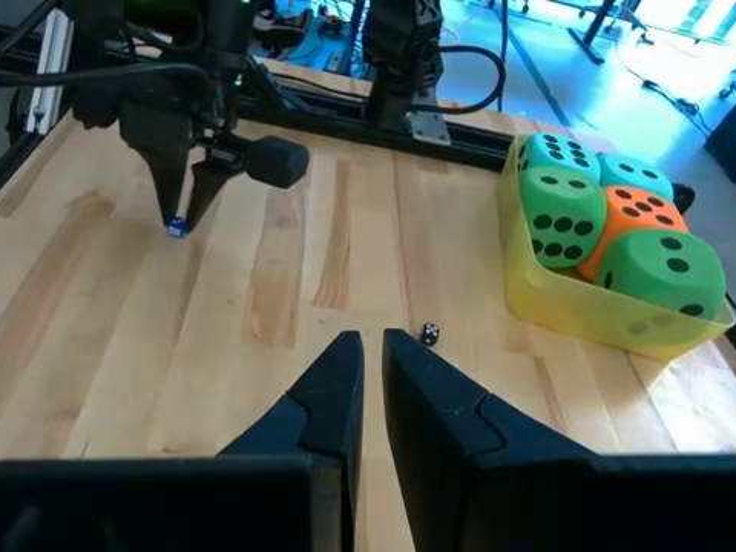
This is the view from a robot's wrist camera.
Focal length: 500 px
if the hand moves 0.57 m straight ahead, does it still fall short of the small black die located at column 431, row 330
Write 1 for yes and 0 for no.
0
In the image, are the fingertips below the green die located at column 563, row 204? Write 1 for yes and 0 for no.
1.
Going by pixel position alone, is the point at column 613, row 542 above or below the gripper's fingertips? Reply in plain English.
In the photo, the point at column 613, row 542 is below the gripper's fingertips.
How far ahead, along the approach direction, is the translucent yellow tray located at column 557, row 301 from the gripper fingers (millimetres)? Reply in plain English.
The approach depth from the fingertips to the translucent yellow tray located at column 557, row 301 is about 319 mm.
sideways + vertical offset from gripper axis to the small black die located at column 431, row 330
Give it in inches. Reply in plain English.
The sideways and vertical offset from the gripper's axis to the small black die located at column 431, row 330 is 2.8 in to the right and 5.4 in down.
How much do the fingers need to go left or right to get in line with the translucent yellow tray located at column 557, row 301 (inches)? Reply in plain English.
The lateral move that lines the hand up with the translucent yellow tray located at column 557, row 301 is 7.5 in to the right.
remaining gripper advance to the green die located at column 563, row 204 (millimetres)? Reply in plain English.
The forward distance from the fingertips along the gripper's pointing direction to the green die located at column 563, row 204 is 366 mm.
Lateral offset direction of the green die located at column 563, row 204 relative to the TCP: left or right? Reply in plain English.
To grasp the green die located at column 563, row 204, the jaws have to slide right.
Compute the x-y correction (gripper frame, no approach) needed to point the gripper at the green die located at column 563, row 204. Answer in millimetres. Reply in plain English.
To line the gripper up with the green die located at column 563, row 204 in its own frame, it should move 204 mm to the right and 48 mm down.
